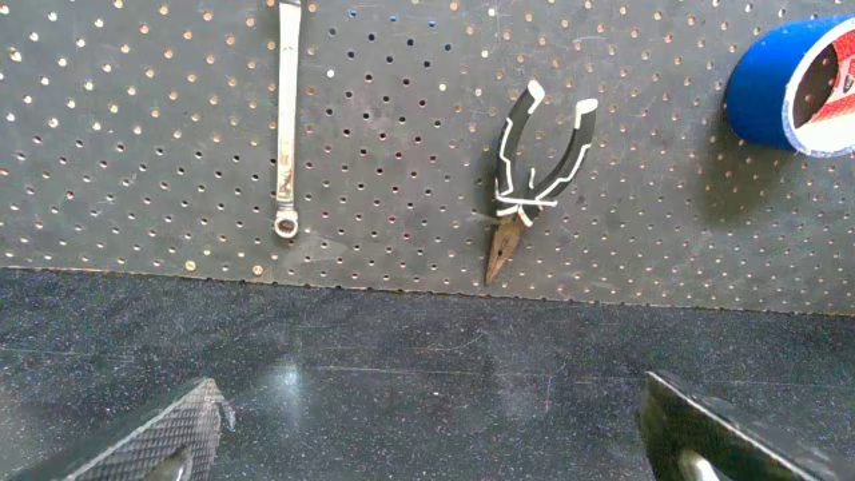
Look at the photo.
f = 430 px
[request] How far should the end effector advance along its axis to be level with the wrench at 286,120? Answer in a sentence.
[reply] The forward distance from the fingertips along the gripper's pointing direction to the wrench at 286,120 is 22.7 cm.
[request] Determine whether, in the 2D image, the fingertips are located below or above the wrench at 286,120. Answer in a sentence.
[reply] The fingertips appear below the wrench at 286,120 in the 2D image.
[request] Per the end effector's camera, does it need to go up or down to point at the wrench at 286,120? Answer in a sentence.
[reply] The gripper, to aim squarely at the wrench at 286,120, must move in the image up.
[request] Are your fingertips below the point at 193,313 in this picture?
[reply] Yes.
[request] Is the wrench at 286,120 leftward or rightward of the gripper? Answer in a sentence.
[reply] With respect to the fingers, the wrench at 286,120 is located on the left.
